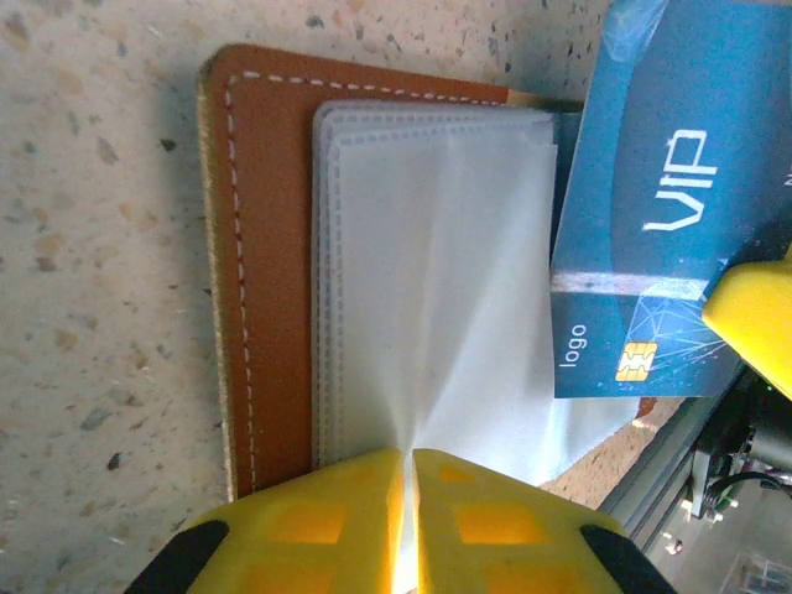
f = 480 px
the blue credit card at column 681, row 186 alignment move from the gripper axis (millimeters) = right 55; up 49
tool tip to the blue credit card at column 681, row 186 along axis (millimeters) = 28
